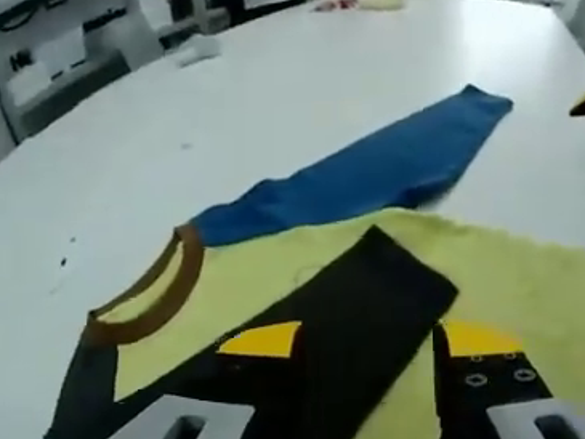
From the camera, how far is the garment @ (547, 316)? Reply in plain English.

Along the camera's viewing axis, the garment @ (547, 316) is 175 mm out.

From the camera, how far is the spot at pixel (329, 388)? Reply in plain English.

Along the camera's viewing axis, the spot at pixel (329, 388) is 184 mm out.

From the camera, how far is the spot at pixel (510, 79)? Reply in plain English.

Along the camera's viewing axis, the spot at pixel (510, 79) is 459 mm out.

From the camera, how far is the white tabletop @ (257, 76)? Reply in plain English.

Along the camera's viewing axis, the white tabletop @ (257, 76) is 621 mm out.

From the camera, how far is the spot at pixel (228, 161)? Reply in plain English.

Along the camera's viewing axis, the spot at pixel (228, 161) is 401 mm out.

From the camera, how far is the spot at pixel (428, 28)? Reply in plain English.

Along the camera's viewing axis, the spot at pixel (428, 28) is 772 mm out.

